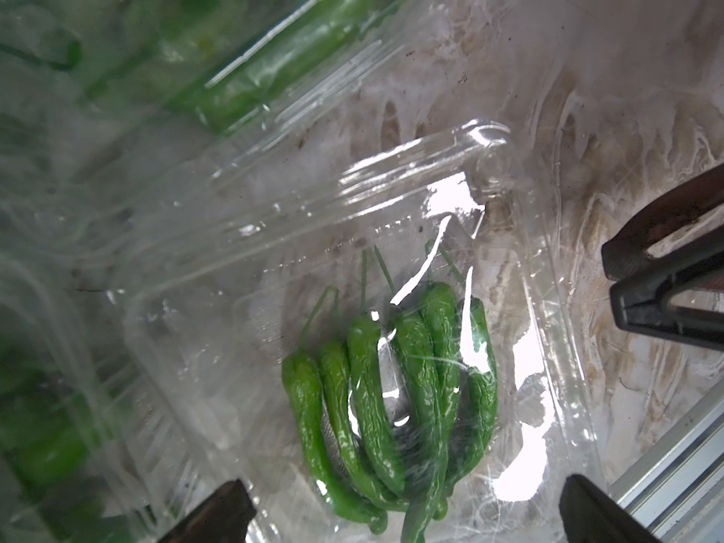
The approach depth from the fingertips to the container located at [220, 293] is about 7cm.
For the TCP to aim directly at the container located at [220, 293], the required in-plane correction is 8cm left and 3cm up.
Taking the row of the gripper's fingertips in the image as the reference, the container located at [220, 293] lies above it.
